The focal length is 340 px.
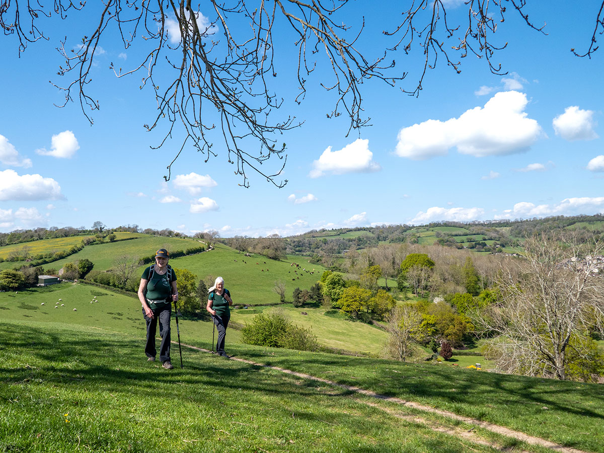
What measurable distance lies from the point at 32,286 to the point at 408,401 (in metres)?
80.7

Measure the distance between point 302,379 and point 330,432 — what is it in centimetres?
404

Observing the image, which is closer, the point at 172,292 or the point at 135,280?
the point at 172,292

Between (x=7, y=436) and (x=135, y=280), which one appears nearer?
(x=7, y=436)

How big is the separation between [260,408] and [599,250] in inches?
1037

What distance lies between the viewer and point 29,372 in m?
5.64

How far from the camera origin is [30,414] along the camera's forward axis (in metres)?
3.73

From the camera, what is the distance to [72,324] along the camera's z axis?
22.6 metres

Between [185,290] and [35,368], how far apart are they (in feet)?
212

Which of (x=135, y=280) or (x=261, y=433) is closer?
(x=261, y=433)

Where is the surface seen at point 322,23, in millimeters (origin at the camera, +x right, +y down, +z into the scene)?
(267, -2850, 4840)

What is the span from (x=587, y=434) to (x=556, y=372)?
18.4 m

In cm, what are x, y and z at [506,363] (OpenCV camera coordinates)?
(1409, 954, 2488)

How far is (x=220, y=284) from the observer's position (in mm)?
11277

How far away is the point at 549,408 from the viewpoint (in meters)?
8.81

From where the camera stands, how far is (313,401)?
7229 millimetres

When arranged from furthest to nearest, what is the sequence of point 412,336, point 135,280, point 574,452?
1. point 135,280
2. point 412,336
3. point 574,452

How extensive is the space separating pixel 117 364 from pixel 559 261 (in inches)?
1027

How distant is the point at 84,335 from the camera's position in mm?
13344

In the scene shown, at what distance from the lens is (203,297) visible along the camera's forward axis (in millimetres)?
74411

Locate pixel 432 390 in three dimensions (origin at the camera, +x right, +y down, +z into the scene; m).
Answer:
(3.50, 4.45, 9.54)

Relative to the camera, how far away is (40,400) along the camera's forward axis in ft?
14.0

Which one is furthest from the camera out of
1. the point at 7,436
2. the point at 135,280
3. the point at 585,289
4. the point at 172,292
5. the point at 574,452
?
the point at 135,280
